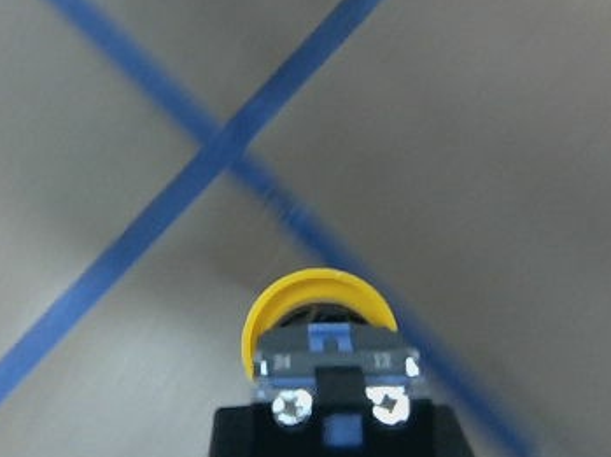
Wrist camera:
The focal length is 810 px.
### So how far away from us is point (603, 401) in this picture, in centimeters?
29.1 centimeters, roughly.

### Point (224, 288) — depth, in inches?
Point (224, 288) sits about 10.9 inches away.

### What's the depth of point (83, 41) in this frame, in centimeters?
27.0 centimeters from the camera.

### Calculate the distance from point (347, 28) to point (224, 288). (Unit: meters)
The distance is about 0.098 meters.

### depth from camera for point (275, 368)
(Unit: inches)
That's 5.8 inches.

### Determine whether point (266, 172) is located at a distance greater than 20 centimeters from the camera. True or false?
True

